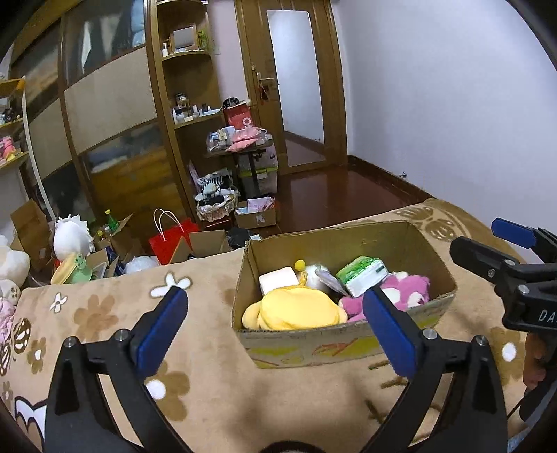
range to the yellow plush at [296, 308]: 199 millimetres
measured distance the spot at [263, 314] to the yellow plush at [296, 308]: 32 millimetres
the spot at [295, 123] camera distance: 1829 millimetres
